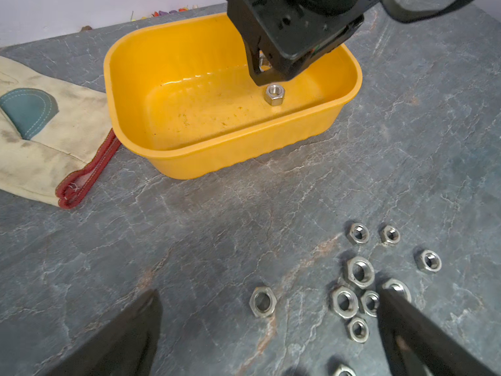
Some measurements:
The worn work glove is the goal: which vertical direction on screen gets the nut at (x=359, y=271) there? Up.
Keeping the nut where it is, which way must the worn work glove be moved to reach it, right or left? Right.
